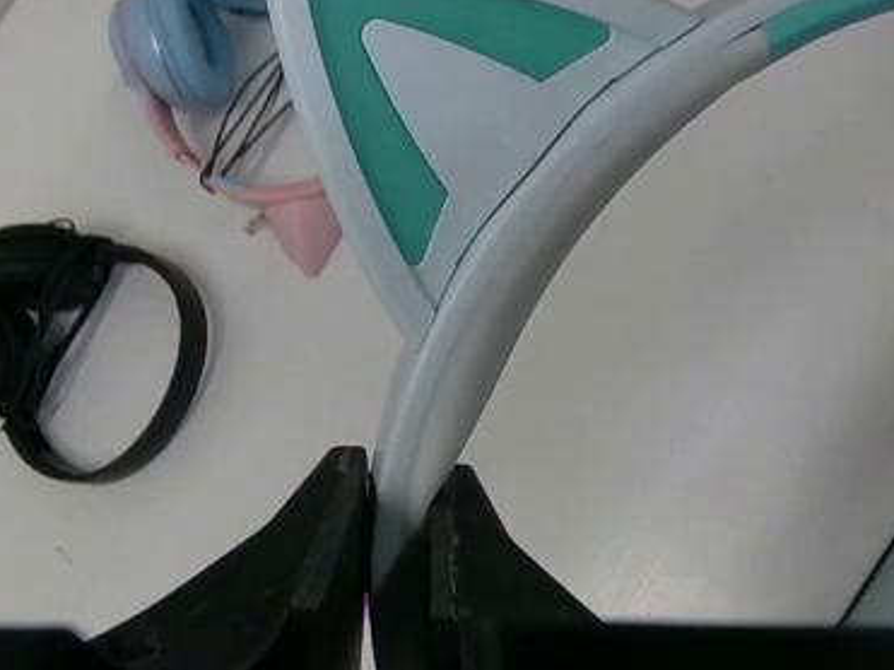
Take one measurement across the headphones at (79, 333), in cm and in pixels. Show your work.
Physical span ~ 14.4 cm
Endpoints: (19, 455), (124, 244)
Span in pixels = sqrt((124 - 19)**2 + (455 - 244)**2) = 236 px
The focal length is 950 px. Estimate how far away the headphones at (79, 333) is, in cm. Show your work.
Depth = focal length * physical span / span in pixels = 950 * 14.4 / 236 = 58.0 cm
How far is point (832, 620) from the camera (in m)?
0.422
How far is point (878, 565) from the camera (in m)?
0.424
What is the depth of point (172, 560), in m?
0.544
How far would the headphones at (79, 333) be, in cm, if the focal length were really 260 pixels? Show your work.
Depth = focal length * physical span / span in pixels = 260 * 14.4 / 236 = 15.9 cm
